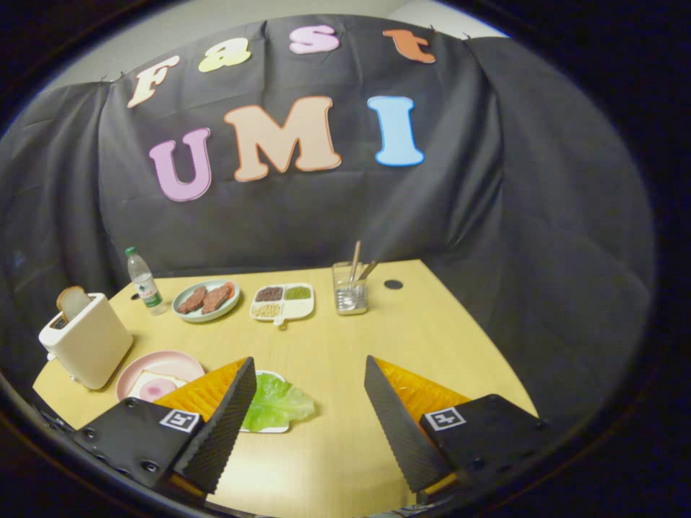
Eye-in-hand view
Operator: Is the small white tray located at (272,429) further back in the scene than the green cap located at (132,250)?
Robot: No
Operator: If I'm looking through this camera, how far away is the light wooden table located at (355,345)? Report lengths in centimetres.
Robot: 44.9
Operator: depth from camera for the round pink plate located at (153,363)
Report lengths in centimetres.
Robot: 32.4
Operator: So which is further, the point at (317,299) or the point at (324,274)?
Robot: point at (324,274)
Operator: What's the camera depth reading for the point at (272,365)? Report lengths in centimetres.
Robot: 38.9
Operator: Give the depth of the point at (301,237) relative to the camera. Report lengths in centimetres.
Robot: 86.1
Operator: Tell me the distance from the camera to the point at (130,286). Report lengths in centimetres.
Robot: 71.9
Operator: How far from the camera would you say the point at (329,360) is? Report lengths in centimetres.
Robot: 40.6
